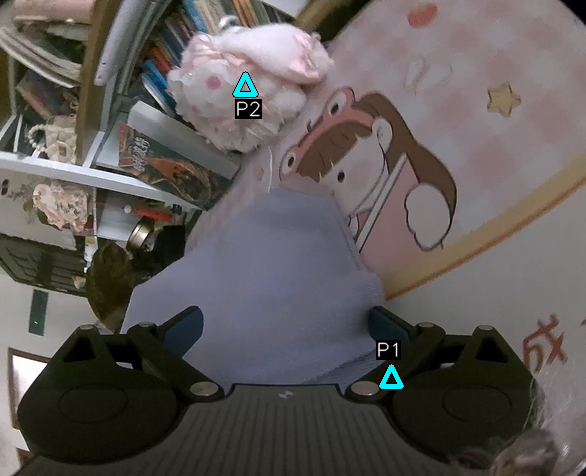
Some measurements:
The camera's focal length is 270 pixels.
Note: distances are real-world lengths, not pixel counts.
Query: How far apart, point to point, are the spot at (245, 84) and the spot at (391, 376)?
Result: 0.323 meters
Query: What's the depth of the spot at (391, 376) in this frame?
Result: 0.060 meters
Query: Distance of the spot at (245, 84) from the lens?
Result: 0.282 meters
